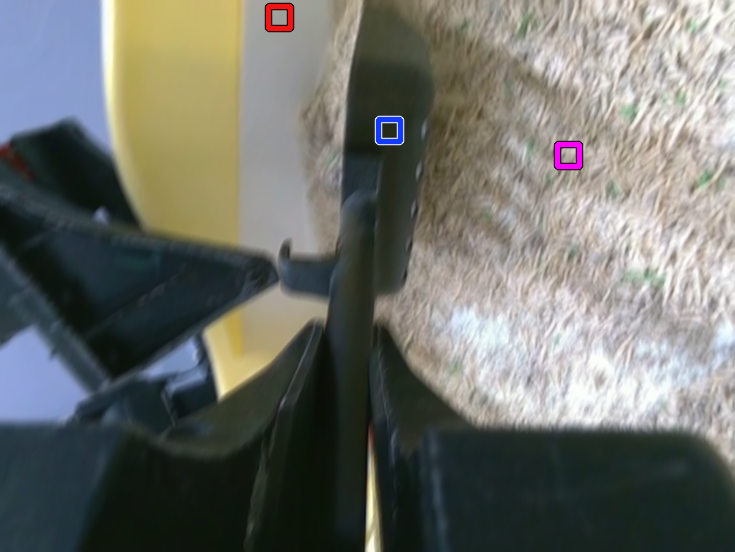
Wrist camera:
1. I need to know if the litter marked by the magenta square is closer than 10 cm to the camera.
no
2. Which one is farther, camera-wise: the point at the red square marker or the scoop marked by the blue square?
Measured from the camera, the farther of the point at the red square marker and the scoop marked by the blue square is the point at the red square marker.
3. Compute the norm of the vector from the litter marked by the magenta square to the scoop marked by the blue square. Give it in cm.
The distance from the litter marked by the magenta square to the scoop marked by the blue square is 7.9 cm.
